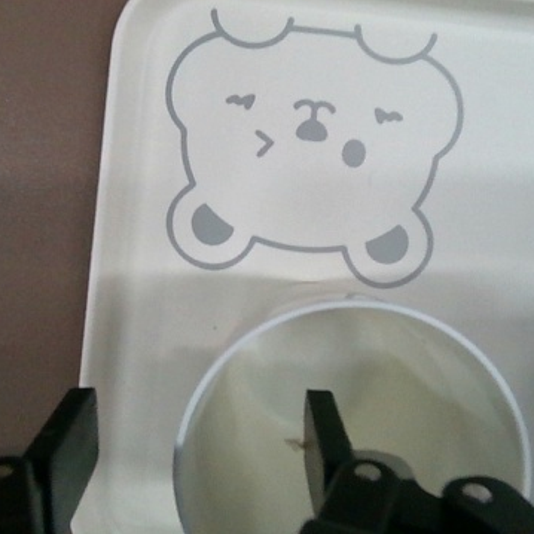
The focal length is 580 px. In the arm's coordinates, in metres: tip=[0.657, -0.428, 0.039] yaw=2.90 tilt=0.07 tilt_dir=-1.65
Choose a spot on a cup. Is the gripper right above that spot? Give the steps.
Cup: pixel (424, 399)
Spot straight below the gripper: (199, 437)
Error right in the picture ≈ 0.070 m
Error up in the picture ≈ 0.003 m
Picture right, in the arm's axes = (cos(yaw), sin(yaw)) = (cos(2.90), sin(2.90)) = (-0.971, 0.239)
Picture up, in the arm's axes = (-sin(yaw), cos(yaw)) = (-0.239, -0.971)
Move = error right × picture right + error up × picture up = 0.070 × (-0.971, 0.239) + 0.003 × (-0.239, -0.971) = (-0.069, 0.014) m
New position = tip + move = (0.657, -0.428) + (-0.069, 0.014) = (0.588, -0.414) m
Distance to move = √((-0.069)² + 0.014²) = 0.070 m
Lined up (within 0.02 m)? 0.070 ≥ 0.02, so no
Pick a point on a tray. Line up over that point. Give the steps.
Tray: pixel (476, 156)
Spot straight below the gripper: (199, 437)
Error right in the picture ≈ 0.096 m
Error up in the picture ≈ 0.081 m
Picture right, in the arm's axes = (cos(yaw), sin(yaw)) = (cos(2.90), sin(2.90)) = (-0.971, 0.239)
Picture up, in the arm's axes = (-sin(yaw), cos(yaw)) = (-0.239, -0.971)
Move = error right × picture right + error up × picture up = 0.096 × (-0.971, 0.239) + 0.081 × (-0.239, -0.971) = (-0.113, -0.056) m
New position = tip + move = (0.657, -0.428) + (-0.113, -0.056) = (0.544, -0.484) m
Distance to move = √((-0.113)² + (-0.056)²) = 0.126 m
Lined up before the move (within 0.02 m)? 0.126 ≥ 0.02, so no
